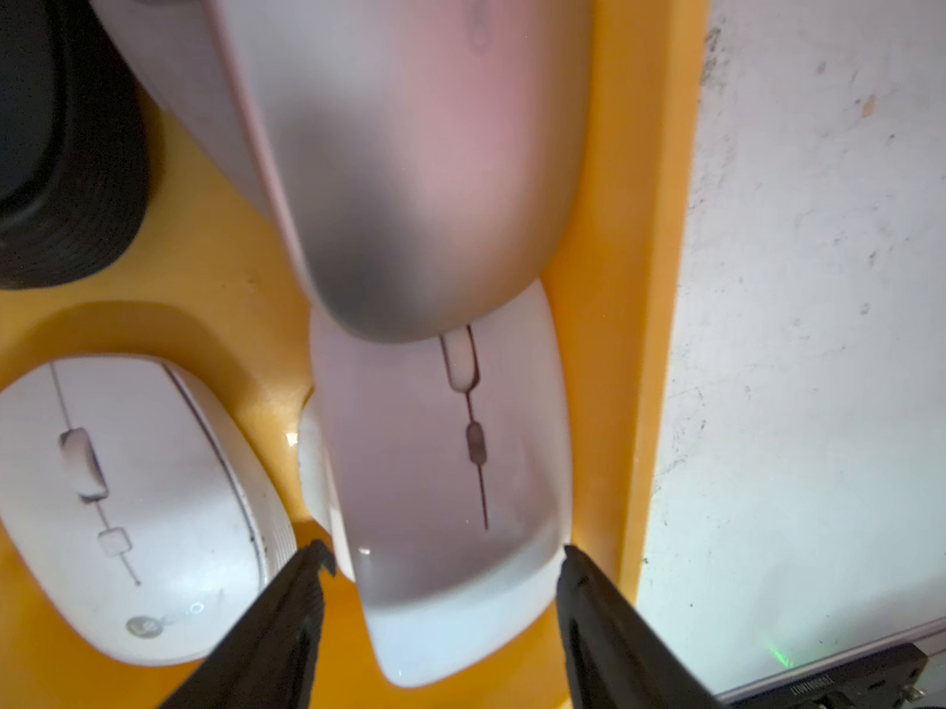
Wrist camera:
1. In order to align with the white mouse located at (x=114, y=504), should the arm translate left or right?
left
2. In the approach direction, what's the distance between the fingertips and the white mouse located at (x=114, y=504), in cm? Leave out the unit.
1.3
